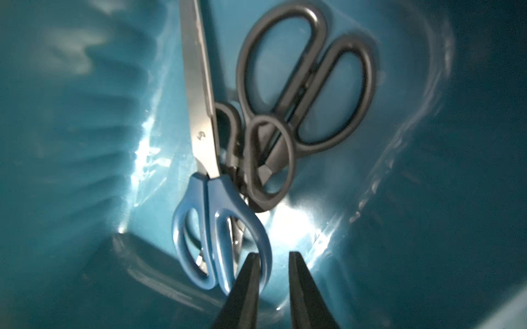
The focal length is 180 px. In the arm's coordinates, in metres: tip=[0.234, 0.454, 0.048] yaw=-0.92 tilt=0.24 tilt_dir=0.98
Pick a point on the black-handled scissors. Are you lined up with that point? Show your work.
Black-handled scissors: pixel (288, 149)
Spot straight below the gripper: (265, 268)
Error right in the image: about 0.010 m
Error up in the image: about 0.056 m
Image right, in the arm's axes = (cos(yaw), sin(yaw)) = (cos(-0.92), sin(-0.92)) = (0.606, -0.796)
Image up, in the arm's axes = (-sin(yaw), cos(yaw)) = (0.796, 0.606)
Move = error right * image right + error up * image up = 0.010 * (0.606, -0.796) + 0.056 * (0.796, 0.606) = (0.051, 0.026) m
New position = tip + move = (0.234, 0.454) + (0.051, 0.026) = (0.285, 0.480) m
Length of the move = sqrt(0.051^2 + 0.026^2) = 0.057 m
Lined up (within 0.02 m)? 0.057 >= 0.02, so no
